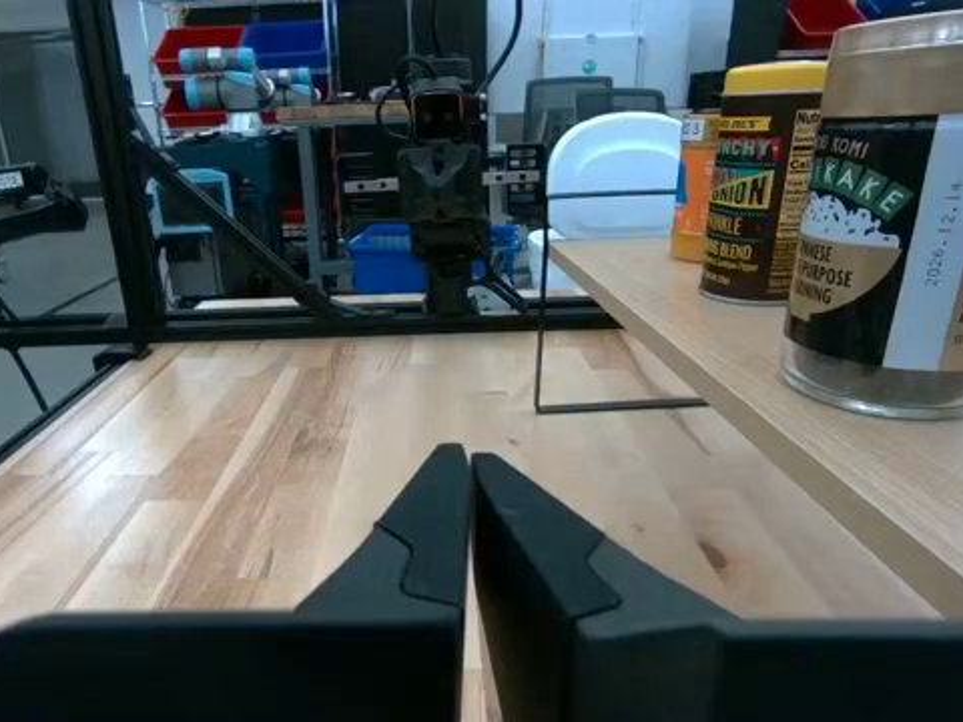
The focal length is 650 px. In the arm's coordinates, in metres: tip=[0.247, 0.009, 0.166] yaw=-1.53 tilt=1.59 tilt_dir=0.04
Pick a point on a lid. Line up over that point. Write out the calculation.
Lid: pixel (795, 77)
Where the gripper would land: below the picture
Gap right in the picture ≈ 0.159 m
Gap up in the picture ≈ 0.207 m
Picture right, in the arm's axes = (cos(yaw), sin(yaw)) = (cos(-1.53), sin(-1.53)) = (0.041, -0.999)
Picture up, in the arm's axes = (-sin(yaw), cos(yaw)) = (0.999, 0.041)
Move = gap right * picture right + gap up * picture up = 0.159 * (0.041, -0.999) + 0.207 * (0.999, 0.041) = (0.213, -0.150) m
Goal = tip + move = (0.247, 0.009) + (0.213, -0.150) = (0.460, -0.141) m
Distance to move = sqrt(0.213^2 + (-0.150)^2) = 0.261 m
Lined up before moving (within 0.02 m)? 0.261 >= 0.02, so no
